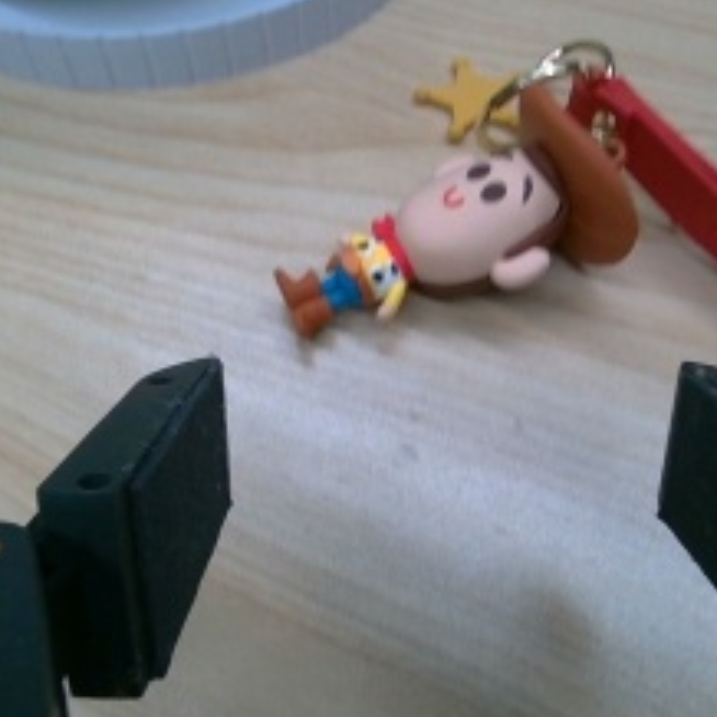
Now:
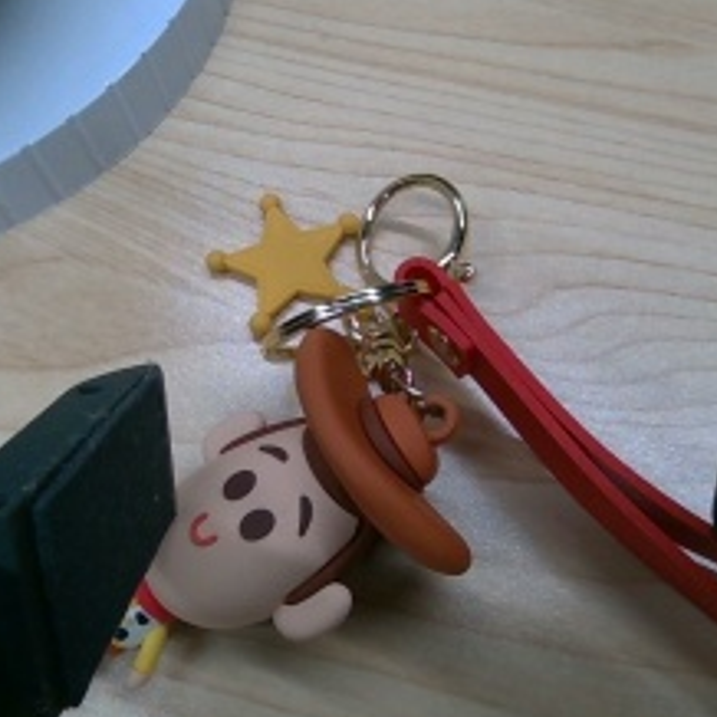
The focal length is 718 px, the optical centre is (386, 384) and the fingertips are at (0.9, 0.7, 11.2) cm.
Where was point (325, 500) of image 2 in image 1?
[541, 183]
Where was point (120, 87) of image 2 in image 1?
out of view
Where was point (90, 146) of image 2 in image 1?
[330, 15]
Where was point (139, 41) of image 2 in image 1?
out of view
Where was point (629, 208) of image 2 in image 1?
out of view
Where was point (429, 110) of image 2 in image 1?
[573, 22]
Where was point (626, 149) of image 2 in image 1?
out of view
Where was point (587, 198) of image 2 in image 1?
[693, 83]
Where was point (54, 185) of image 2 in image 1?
[300, 41]
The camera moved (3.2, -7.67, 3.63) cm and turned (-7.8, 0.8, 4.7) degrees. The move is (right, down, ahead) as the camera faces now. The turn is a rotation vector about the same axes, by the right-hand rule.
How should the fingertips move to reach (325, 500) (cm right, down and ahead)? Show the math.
In image 1: (541, 183)
Lens distortion: small
Corrected for the turn = (541, 183) rotated by (7.8, -0.8, -4.7) degrees = (516, 61)
Shift in y = 61 - 500 = -439 px
Pixels from centre = 61 - 384 = -323 px
Depth = (focal length * move down - pixels from centre * move ahead) / shift = (718 * (-7.67) - (-323) * 3.63) / (-439) = (-5507.06 - (-1172.49)) / (-439) = -4334.57 / (-439) = 9.9 cm
Right of the camera = (x - centre x) * depth / focal length = (325 - 386) * 9.9 / 718 = -0.8 cm
Down from the camera = (y - centre y) * depth / focal length = (500 - 384) * 9.9 / 718 = 1.6 cm
From the fingertips = (right, down, depth) - fingertips = (-0.8, 1.6, 9.9) - (0.9, 0.7, 11.2) = (-1.7, 0.9, -1.3) cm
Between the fingers? yes
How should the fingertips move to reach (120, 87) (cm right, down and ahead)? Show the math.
In image 1: out of view, so can't triangulate
Depth by eye ~ 14.0 cm
Right of the camera = (x - centre x) * depth / focal length = (120 - 386) * 14.0 / 718 = -5.2 cm
Down from the camera = (y - centre y) * depth / focal length = (87 - 384) * 14.0 / 718 = -5.8 cm
From the fingertips = (right, down, depth) - fingertips = (-5.2, -5.8, 14.0) - (0.9, 0.7, 11.2) = (-6.1, -6.5, 2.8) cm
Between the fingers? no
